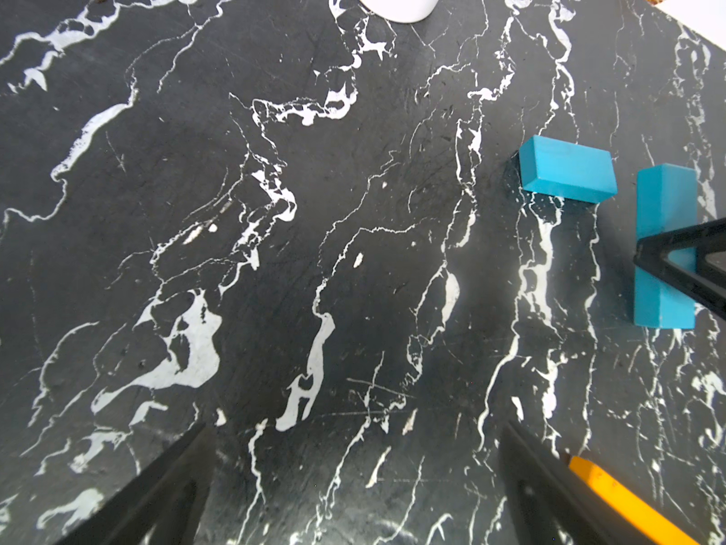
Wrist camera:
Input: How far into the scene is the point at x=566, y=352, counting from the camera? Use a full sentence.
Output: The estimated depth of the point at x=566, y=352 from the camera is 178mm.
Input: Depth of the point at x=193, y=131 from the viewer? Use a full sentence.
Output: The distance from the camera to the point at x=193, y=131 is 159mm.
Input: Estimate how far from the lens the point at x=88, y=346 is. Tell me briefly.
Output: Measured from the camera, the point at x=88, y=346 is 127mm away.
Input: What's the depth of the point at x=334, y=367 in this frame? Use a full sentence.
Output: The distance between the camera and the point at x=334, y=367 comes out to 148mm.
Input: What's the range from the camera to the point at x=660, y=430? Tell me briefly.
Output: The scene depth at the point at x=660, y=430 is 179mm.
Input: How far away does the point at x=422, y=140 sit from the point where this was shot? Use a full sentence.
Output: The distance between the camera and the point at x=422, y=140 comes out to 191mm.
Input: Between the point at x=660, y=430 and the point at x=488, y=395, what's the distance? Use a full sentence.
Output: The vector from the point at x=660, y=430 to the point at x=488, y=395 has a length of 109mm.
